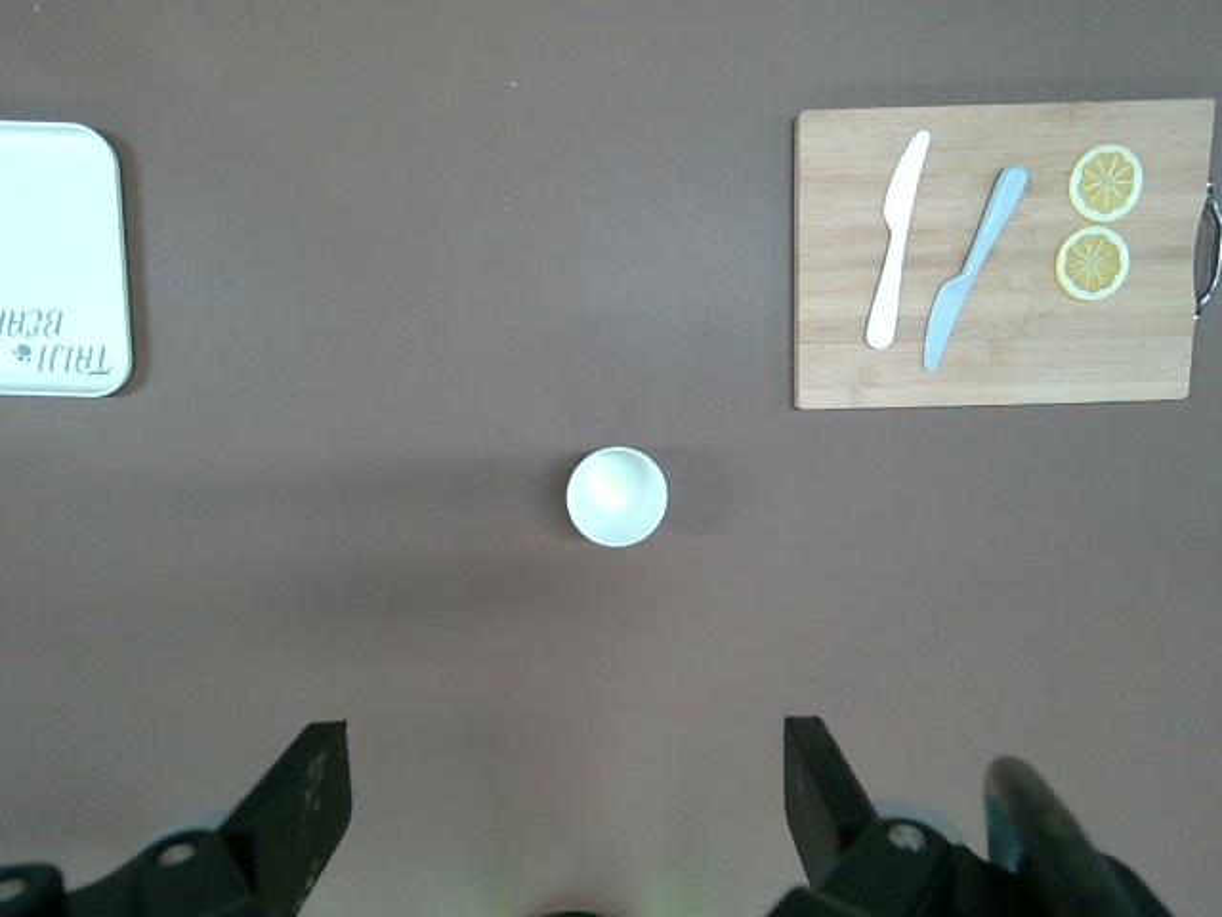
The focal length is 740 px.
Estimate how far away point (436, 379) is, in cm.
63.1
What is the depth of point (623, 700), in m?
0.670
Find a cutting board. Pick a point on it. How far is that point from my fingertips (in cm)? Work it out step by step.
Where the fingertips would meet: at (566, 730), depth ≈ 16.4 cm
Cutting board: at (1028, 344), depth ≈ 61.6 cm
Forward = object depth - fingertip depth = 61.6 - 16.4 = 45.2 cm
Right of the fingertips ≈ 35.7 cm
Down from the fingertips ≈ -15.8 cm
Distance = √(forward² + right² + down²) = √(45.2² + 35.7² + (-15.8)²) = 59.7 cm
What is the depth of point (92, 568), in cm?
65.4
